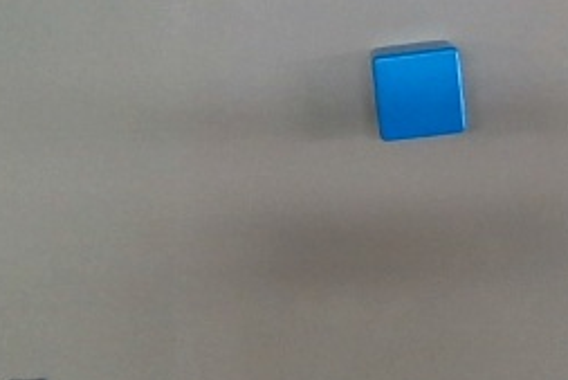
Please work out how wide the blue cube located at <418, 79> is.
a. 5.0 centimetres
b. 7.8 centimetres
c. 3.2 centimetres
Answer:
a
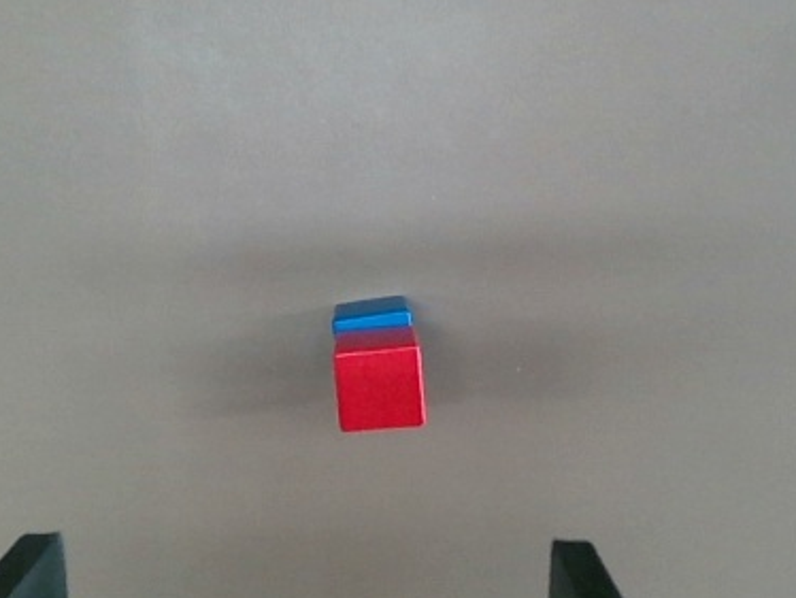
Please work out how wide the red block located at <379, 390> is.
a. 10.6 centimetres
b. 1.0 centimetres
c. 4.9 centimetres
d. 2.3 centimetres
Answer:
c
